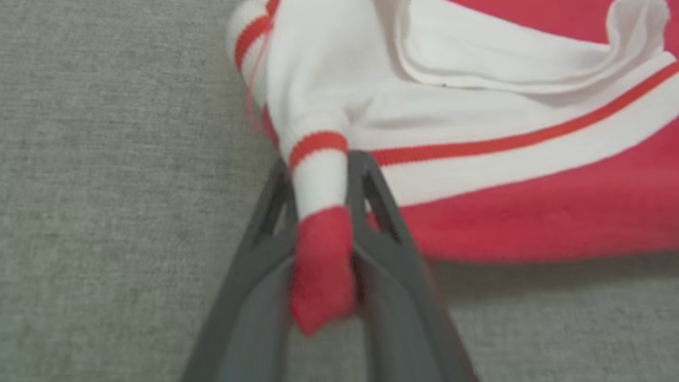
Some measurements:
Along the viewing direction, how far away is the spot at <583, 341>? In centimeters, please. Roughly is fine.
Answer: 14 cm from the camera.
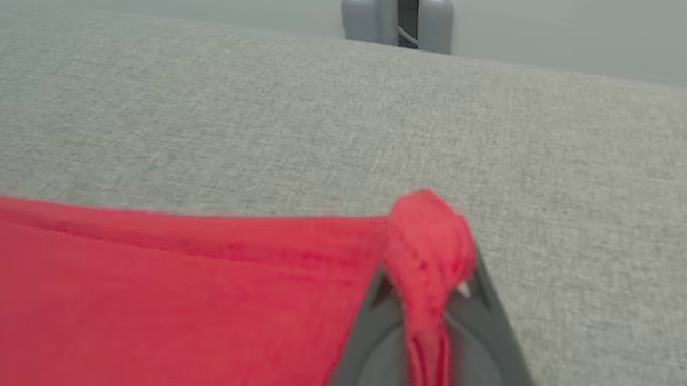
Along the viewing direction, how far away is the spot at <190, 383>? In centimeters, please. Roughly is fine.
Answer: 12 cm from the camera.
